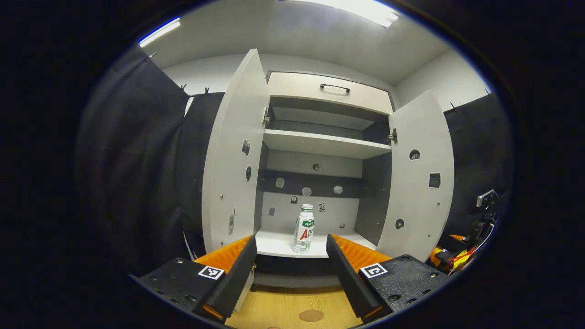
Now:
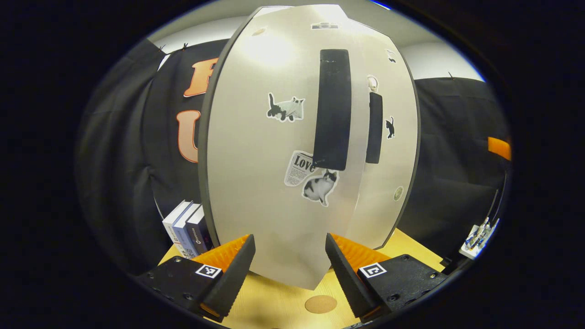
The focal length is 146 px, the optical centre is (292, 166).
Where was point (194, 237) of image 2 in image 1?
hidden
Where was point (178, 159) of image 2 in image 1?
hidden
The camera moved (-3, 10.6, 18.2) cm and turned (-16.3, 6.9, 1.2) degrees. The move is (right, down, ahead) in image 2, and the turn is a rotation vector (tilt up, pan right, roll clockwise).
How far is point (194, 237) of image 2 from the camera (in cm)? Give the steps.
Match in image 1: hidden, so can't triangulate
Estimated depth ≈ 27.5 cm
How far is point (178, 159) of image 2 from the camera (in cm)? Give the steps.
Match in image 1: hidden, so can't triangulate
Estimated depth ≈ 60.6 cm
